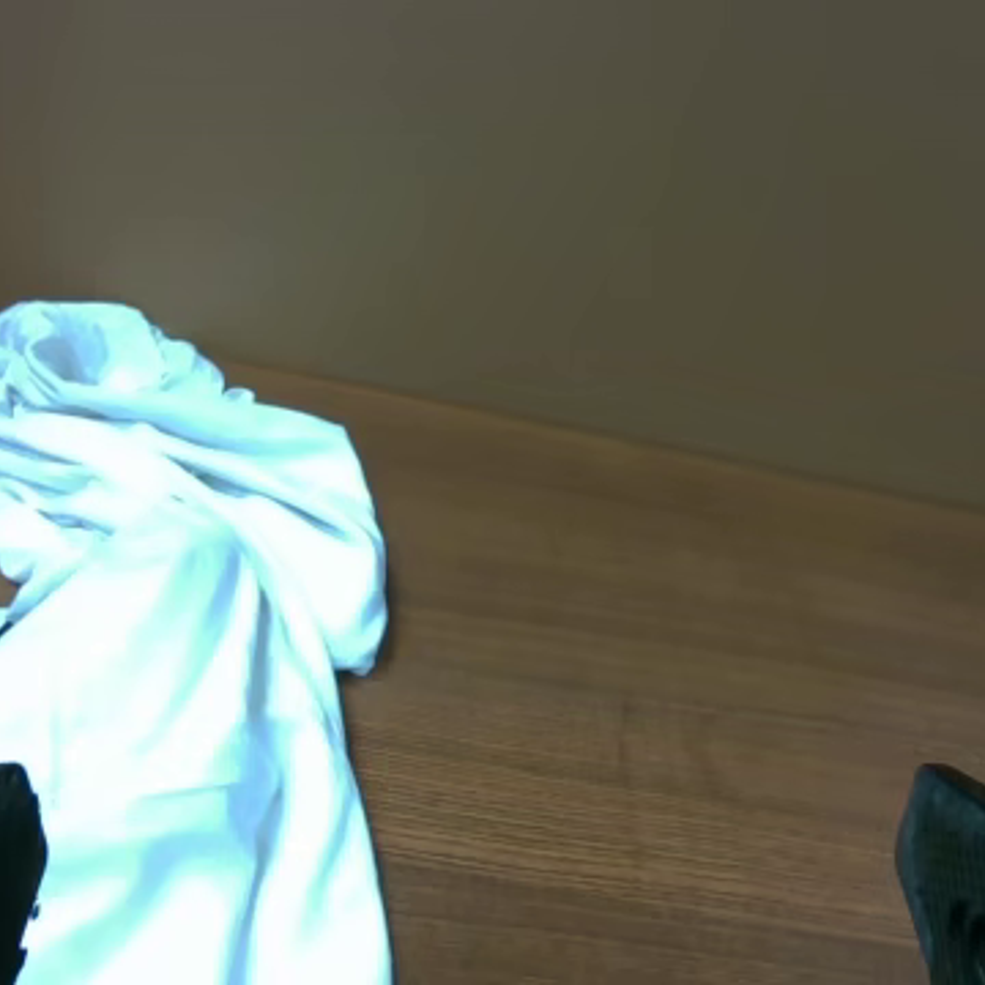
How far does the hand need to go straight ahead to be even with the fabric at pixel (192, 600)? Answer in mm. Format: JSON
=> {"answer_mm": 188}
How far sideways must you move the gripper to be aligned with the fabric at pixel (192, 600)? Answer in mm. Format: JSON Use signs: + is left.
=> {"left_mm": 98}
